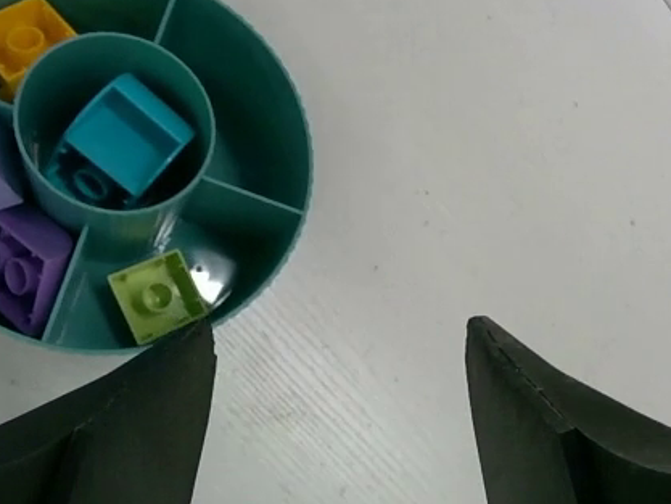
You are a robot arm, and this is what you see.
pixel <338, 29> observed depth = 15.1 inches
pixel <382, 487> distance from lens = 13.4 inches
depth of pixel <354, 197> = 14.4 inches
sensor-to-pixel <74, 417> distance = 3.6 inches
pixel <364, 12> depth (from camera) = 15.4 inches
